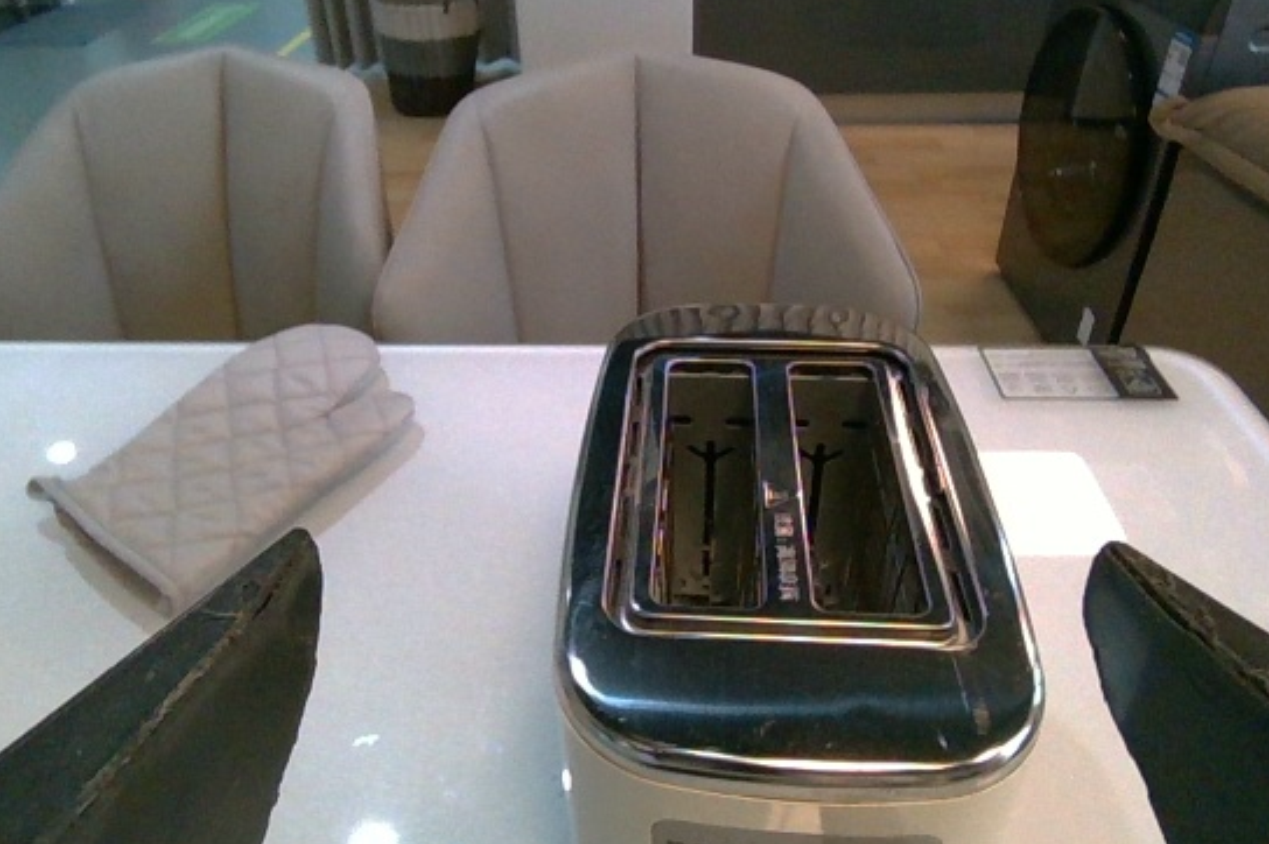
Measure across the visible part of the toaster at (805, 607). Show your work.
Actual size ≈ 14.5 cm
Edge pixels: (561, 607), (1022, 607)
Size in pixels = 1022 − 561 = 461 px
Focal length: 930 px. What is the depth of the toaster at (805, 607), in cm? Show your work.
Depth = focal length × actual size ÷ size in pixels = 930 × 14.5 ÷ 461 = 29.3 cm
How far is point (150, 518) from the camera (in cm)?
56.1
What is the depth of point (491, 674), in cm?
51.0
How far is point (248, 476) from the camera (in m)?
0.601
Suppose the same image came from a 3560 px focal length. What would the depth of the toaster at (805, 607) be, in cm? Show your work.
Depth = focal length × actual size ÷ size in pixels = 3560 × 14.5 ÷ 461 = 112.0 cm
